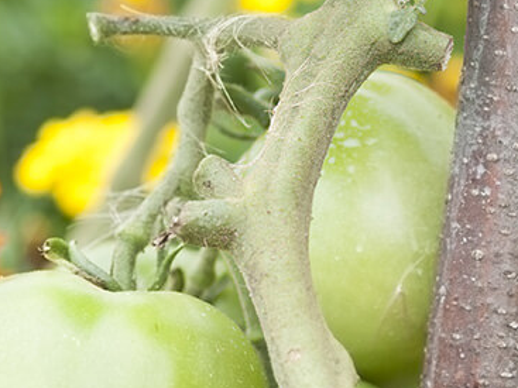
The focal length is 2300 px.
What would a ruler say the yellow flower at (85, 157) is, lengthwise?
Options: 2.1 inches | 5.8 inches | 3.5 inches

2.1 inches

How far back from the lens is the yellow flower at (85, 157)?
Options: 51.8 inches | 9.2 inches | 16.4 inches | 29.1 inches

29.1 inches

